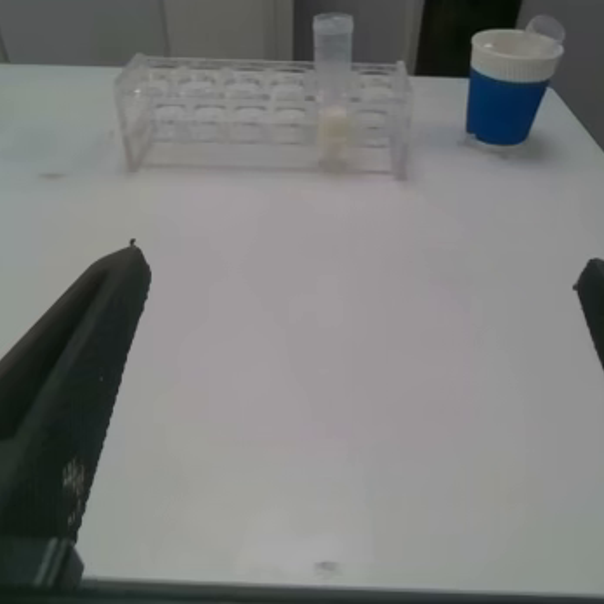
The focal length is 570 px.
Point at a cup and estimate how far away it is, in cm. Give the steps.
Pixel: (516, 54)
Edges: (510, 144), (518, 30)
Apparent size = sqrt((518 - 510)**2 + (144 - 30)**2) = 114 px
True size ~ 10.2 cm
Depth = focal length * true size / apparent size = 570 * 10.2 / 114 = 51.0 cm
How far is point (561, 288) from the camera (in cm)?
37.9
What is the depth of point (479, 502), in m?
0.263
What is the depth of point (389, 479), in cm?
27.1
